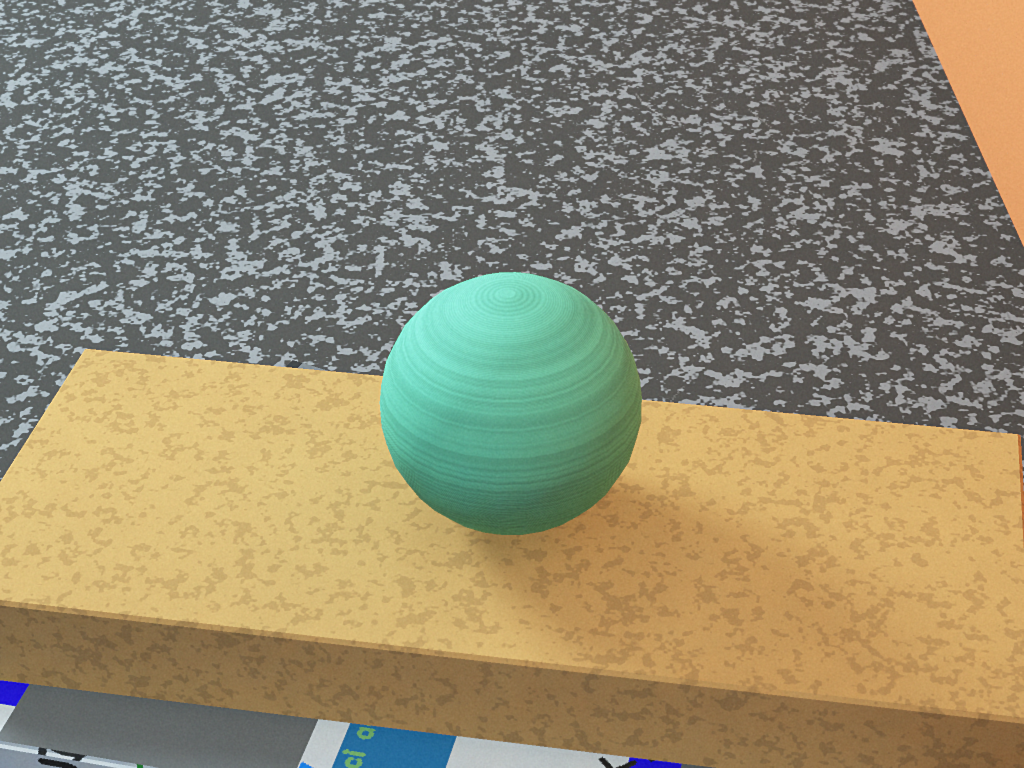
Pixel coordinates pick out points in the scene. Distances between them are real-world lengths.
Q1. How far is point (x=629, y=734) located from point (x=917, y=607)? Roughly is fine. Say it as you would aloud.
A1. six centimetres

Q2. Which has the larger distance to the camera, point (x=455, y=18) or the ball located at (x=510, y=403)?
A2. point (x=455, y=18)

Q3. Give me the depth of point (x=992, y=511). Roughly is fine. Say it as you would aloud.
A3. forty centimetres

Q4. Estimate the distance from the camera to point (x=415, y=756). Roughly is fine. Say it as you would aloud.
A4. thirty-eight centimetres

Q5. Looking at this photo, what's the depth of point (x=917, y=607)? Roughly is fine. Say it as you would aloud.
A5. thirty-eight centimetres

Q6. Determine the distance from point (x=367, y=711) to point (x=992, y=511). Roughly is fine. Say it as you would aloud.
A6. fourteen centimetres

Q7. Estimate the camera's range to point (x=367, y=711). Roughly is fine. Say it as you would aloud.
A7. thirty-nine centimetres

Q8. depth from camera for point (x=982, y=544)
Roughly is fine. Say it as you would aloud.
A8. thirty-nine centimetres

